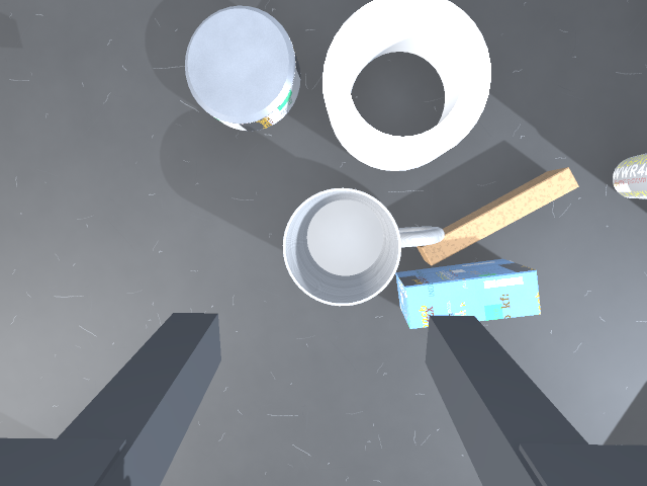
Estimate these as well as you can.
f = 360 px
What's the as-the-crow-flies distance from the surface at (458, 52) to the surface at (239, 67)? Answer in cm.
15
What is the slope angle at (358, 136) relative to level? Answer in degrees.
0
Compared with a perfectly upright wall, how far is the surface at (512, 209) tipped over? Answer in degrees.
90
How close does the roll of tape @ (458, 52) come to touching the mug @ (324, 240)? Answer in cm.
3
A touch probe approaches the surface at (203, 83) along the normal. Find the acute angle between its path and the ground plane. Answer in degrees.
90
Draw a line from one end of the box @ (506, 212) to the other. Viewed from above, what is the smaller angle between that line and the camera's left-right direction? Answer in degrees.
30
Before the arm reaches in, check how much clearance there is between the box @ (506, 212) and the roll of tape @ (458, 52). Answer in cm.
5
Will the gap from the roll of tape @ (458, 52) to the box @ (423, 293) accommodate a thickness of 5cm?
yes
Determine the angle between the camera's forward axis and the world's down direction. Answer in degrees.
7
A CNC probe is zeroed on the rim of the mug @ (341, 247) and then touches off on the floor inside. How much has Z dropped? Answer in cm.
8
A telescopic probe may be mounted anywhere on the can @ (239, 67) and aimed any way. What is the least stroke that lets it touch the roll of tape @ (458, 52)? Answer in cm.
2
